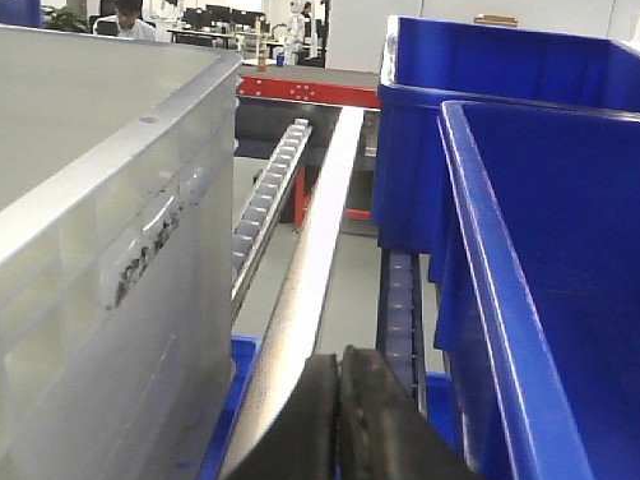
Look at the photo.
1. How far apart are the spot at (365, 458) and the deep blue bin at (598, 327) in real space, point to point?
518 millimeters
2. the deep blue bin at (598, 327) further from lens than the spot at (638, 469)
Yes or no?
Yes
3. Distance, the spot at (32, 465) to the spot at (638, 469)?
359 millimeters
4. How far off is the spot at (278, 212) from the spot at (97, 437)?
490 millimeters
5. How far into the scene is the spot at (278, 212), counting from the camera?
707 millimeters
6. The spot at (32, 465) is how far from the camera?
183 millimeters
